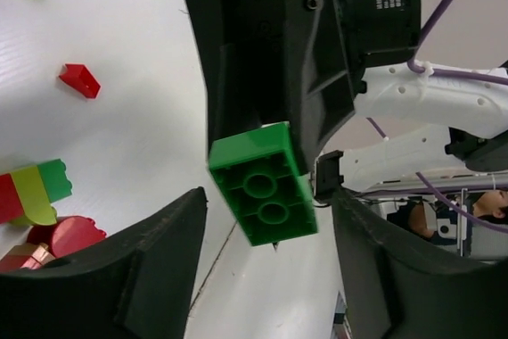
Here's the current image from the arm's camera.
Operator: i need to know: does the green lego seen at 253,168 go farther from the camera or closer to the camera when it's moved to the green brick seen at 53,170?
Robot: farther
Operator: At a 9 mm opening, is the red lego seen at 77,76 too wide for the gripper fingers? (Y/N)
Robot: Y
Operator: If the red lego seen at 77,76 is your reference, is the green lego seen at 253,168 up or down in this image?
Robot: down
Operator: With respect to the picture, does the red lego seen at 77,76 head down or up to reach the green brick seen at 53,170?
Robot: down
